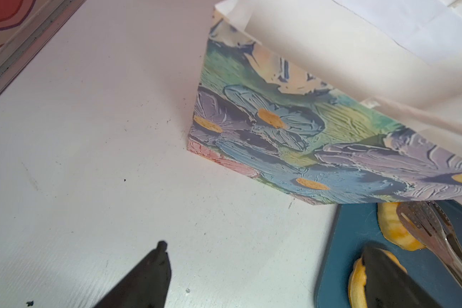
> how far till the fingertips are even with the blue tray seen at (x=356, y=225)
Measure in millimeters. Answer in JSON.
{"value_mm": 214}
> Do I correct left or right to get aligned with the blue tray seen at (x=356, y=225)? Answer in JSON.
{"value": "right"}
